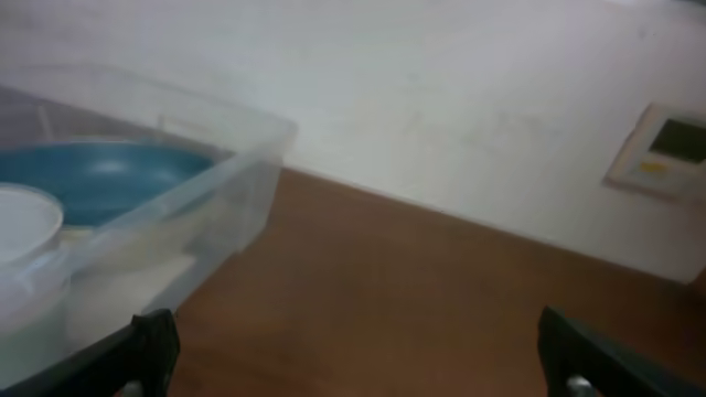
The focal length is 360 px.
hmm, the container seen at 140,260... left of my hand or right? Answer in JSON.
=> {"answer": "left"}
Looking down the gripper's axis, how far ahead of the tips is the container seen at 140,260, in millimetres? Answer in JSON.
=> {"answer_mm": 196}
